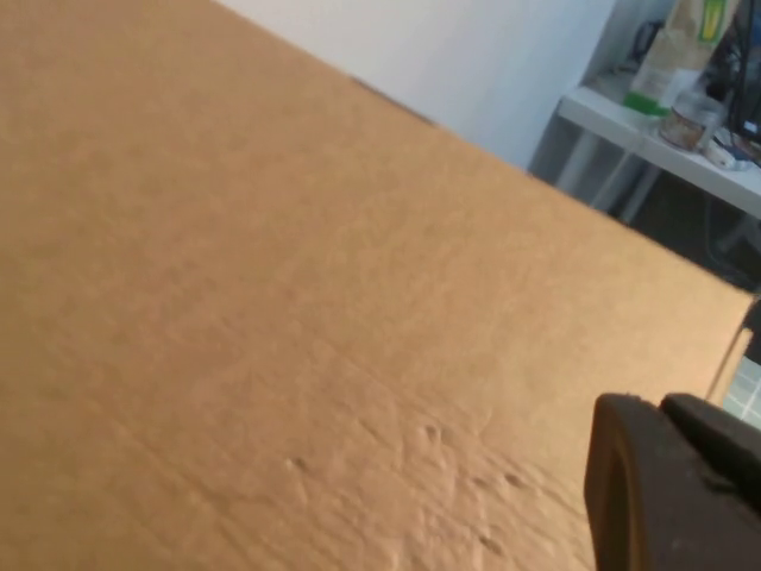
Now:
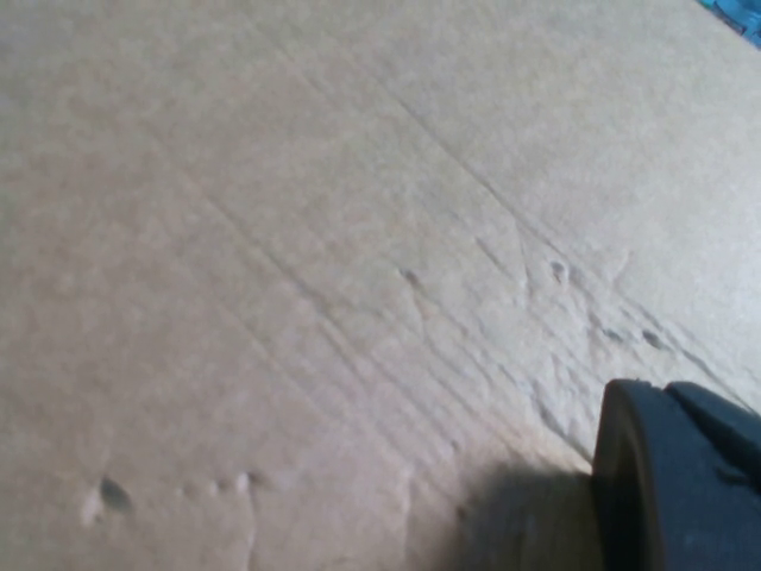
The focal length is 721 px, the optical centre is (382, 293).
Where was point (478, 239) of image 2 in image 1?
[361, 420]
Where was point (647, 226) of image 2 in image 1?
[508, 386]
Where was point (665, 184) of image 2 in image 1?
[525, 348]
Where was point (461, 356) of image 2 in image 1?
[343, 522]
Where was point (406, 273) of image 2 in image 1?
[296, 461]
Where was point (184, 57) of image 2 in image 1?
[119, 325]
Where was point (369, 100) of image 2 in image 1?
[268, 327]
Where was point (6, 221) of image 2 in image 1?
out of view
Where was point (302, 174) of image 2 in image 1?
[211, 397]
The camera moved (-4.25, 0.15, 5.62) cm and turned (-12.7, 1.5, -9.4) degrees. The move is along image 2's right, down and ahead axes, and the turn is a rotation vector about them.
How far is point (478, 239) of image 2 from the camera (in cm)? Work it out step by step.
In image 1: (361, 420)
Lens distortion: small
Corrected for the turn = (361, 420) rotated by (12.7, -1.5, 9.4) degrees = (335, 253)
Shift in x = 335 - 478 = -143 px
Pixels from centre = 335 - 382 = -47 px
Depth = (focal length · move right - pixels from centre · move ahead) / shift = (721 · (-4.25) - (-47) · 5.62) / (-143) = (-3064.25 - (-264.14)) / (-143) = -2800.11 / (-143) = 19.6 cm
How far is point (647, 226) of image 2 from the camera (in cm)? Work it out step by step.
In image 1: (508, 386)
Lens distortion: small
Corrected for the turn = (508, 386) rotated by (12.7, -1.5, 9.4) degrees = (484, 244)
Shift in x = 484 - 647 = -163 px
Pixels from centre = 484 - 382 = 102 px
Depth = (focal length · move right - pixels from centre · move ahead) / shift = (721 · (-4.25) - 102 · 5.62) / (-163) = (-3064.25 - 573.24) / (-163) = -3637.49 / (-163) = 22.3 cm
